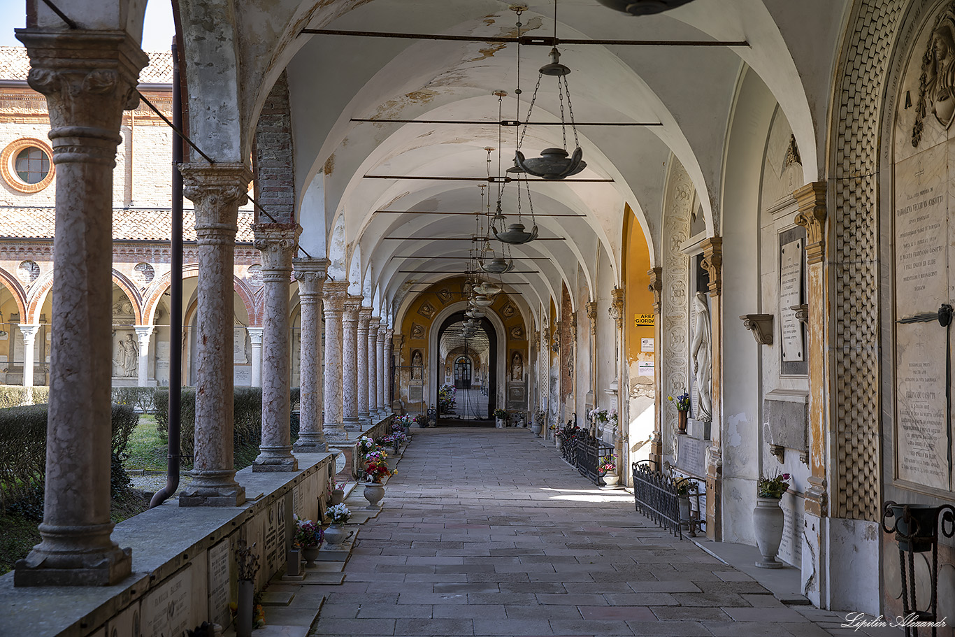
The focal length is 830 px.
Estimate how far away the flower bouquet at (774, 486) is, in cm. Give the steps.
Endpoints: (757, 486), (789, 486)
Actual span: about 30.5 cm
Span in the image = 789 - 757 = 32 px
Distance from the camera = focal length * actual span / span in the image = 830 * 30.5 / 32 = 791.1 cm
